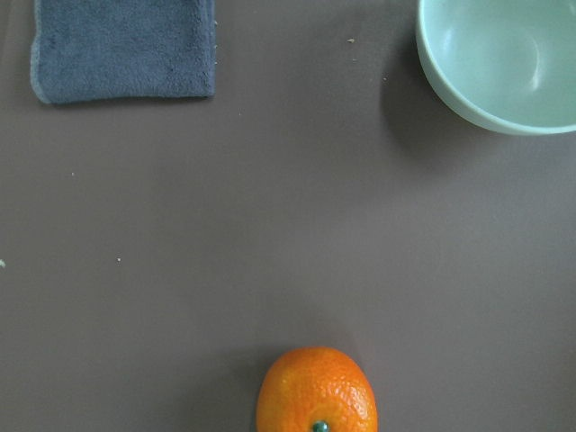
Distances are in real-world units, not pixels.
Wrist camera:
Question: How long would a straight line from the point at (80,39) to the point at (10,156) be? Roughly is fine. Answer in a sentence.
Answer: The real-world distance between the point at (80,39) and the point at (10,156) is approximately 10 centimetres.

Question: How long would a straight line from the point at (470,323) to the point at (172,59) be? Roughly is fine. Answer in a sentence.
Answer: The real-world distance between the point at (470,323) and the point at (172,59) is approximately 27 centimetres.

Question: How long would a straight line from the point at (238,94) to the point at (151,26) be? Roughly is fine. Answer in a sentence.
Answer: The real-world distance between the point at (238,94) and the point at (151,26) is approximately 8 centimetres.

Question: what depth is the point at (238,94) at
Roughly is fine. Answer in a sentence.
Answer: The camera sees the point at (238,94) at a depth of 29 centimetres.

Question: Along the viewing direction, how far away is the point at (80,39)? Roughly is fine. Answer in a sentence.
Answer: The point at (80,39) is at a depth of 29 centimetres.

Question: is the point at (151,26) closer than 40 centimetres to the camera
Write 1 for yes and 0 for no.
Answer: 1

